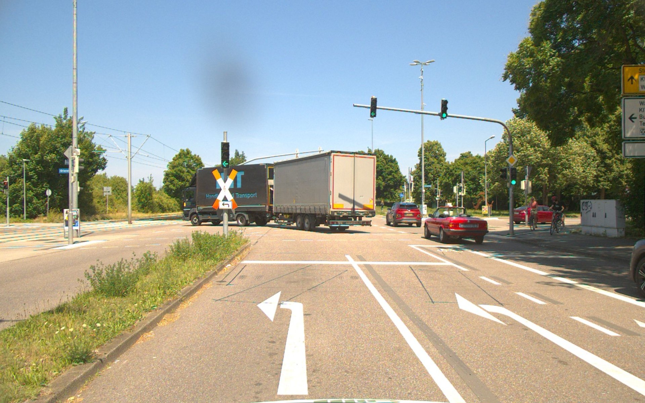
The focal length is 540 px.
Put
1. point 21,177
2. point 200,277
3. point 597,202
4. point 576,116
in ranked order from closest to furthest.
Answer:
point 200,277, point 597,202, point 576,116, point 21,177

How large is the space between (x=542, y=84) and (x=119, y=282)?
18.5 metres

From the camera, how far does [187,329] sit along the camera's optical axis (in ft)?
21.2

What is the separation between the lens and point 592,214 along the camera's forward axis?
76.0ft

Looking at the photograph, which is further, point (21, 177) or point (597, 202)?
point (21, 177)

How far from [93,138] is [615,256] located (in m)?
53.7

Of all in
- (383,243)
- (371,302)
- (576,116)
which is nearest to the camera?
(371,302)

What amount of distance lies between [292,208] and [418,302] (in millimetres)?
21754

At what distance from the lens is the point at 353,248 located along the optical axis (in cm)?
1735

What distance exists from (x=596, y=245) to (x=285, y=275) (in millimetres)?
11996

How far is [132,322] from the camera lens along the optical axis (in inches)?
242

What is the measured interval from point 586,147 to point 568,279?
56908 mm

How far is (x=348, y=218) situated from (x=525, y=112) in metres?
9.76

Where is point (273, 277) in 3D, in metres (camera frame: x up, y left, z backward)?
(-1.51, 1.08, -10.91)

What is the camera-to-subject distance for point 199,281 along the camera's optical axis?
9.58m

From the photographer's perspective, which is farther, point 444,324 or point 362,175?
point 362,175

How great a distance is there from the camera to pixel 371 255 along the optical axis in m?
15.2

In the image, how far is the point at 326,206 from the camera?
2594 centimetres

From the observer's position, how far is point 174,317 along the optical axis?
6989 millimetres

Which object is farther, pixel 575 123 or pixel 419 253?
pixel 575 123

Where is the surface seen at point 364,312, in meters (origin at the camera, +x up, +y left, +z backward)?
(-1.50, -0.51, -7.46)

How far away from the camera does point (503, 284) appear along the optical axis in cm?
1018

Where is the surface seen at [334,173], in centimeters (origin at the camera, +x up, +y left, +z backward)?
(109, -30, -2522)
